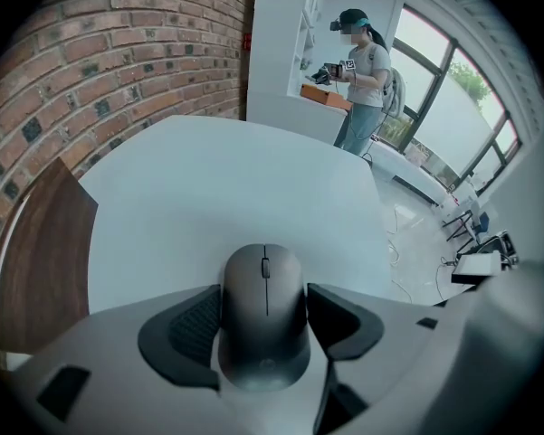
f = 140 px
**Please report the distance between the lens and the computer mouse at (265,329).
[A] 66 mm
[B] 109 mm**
[A]

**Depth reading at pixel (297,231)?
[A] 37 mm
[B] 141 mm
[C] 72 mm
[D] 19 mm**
[B]

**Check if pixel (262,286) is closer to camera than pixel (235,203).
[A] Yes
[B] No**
[A]

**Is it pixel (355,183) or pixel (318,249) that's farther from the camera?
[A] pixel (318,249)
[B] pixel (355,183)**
[B]

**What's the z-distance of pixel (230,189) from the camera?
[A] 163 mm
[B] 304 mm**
[A]

